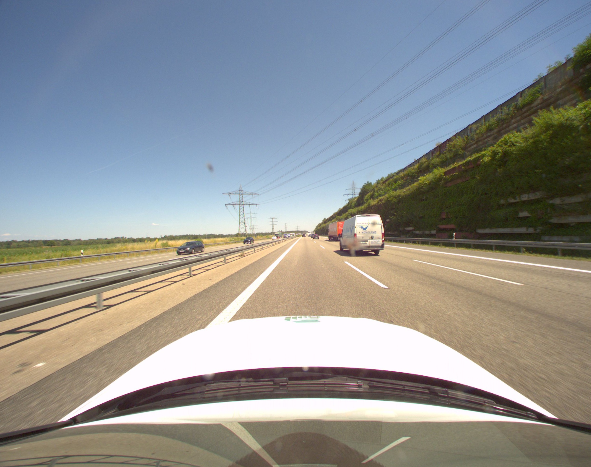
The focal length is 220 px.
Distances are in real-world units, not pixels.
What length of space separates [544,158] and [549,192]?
2.50m

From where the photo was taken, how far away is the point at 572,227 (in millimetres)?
13936

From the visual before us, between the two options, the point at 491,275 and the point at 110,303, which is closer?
the point at 110,303

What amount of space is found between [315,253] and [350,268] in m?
8.09

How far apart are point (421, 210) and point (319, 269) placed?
91.6ft

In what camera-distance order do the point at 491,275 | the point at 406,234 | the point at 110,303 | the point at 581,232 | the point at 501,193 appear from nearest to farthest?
1. the point at 110,303
2. the point at 491,275
3. the point at 581,232
4. the point at 501,193
5. the point at 406,234

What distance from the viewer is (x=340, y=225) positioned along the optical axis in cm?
4231

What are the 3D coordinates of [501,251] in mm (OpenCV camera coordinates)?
(13192, 1274, 14464)

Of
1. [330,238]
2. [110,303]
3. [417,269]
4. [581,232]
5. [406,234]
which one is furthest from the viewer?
[330,238]

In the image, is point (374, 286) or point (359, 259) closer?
point (374, 286)

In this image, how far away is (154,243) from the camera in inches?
1494

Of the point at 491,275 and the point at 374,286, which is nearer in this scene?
the point at 374,286

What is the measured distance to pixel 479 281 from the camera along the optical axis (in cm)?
661

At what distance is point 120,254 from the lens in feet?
87.9

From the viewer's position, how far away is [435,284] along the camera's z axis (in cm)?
631

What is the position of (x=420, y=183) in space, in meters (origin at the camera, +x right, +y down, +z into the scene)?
(17.64, -7.01, 32.23)

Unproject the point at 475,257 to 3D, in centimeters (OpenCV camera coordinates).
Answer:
(998, 139, 1252)

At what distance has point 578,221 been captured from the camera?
1402 centimetres

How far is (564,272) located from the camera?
7.49 meters

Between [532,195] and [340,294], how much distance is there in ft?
65.1

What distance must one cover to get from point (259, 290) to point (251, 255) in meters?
11.8

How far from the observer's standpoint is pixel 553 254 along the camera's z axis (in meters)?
13.3

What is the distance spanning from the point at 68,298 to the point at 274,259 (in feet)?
32.9
